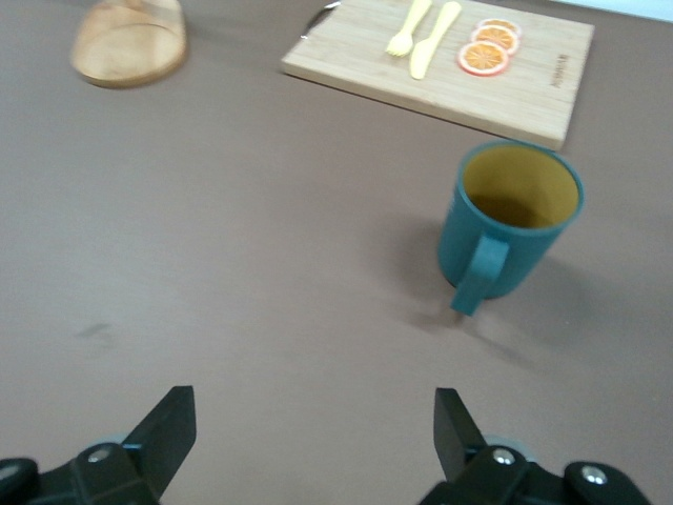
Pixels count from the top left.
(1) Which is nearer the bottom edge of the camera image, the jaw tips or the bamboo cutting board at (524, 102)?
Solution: the jaw tips
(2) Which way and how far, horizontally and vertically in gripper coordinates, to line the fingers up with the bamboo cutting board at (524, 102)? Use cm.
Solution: 21.0 centimetres right, then 20.5 centimetres up
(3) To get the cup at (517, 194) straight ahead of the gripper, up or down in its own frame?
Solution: up
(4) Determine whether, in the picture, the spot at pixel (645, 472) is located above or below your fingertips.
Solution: below
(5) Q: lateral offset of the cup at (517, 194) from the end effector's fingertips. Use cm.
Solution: 14.6 centimetres right
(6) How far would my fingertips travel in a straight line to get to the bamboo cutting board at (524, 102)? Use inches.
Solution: approximately 16.4 inches
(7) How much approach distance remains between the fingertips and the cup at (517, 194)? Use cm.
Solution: approximately 15.5 centimetres
